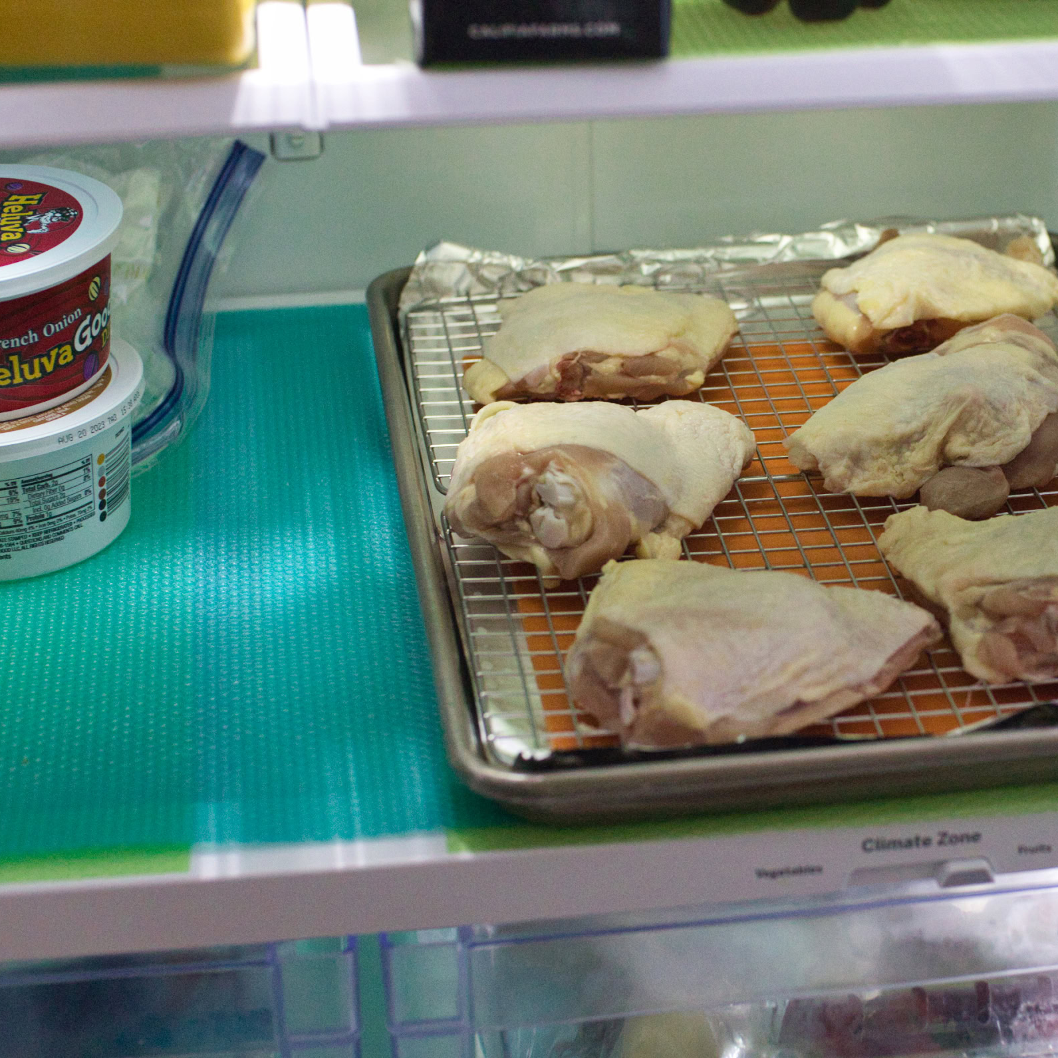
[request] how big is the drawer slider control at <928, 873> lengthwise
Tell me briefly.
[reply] Best guess, 4.3 cm.
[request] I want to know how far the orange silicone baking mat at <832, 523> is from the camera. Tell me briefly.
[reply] I'd say 81.0 cm.
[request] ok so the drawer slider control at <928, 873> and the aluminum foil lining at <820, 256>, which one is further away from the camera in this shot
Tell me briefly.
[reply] The aluminum foil lining is farther.
